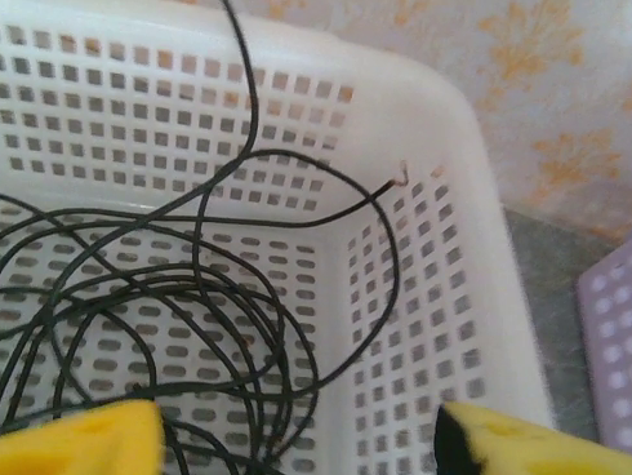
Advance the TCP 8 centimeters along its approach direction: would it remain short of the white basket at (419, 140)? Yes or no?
Yes.

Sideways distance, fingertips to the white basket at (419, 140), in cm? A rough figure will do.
The left-right offset of the white basket at (419, 140) with respect to the end effector is 6 centimeters right.

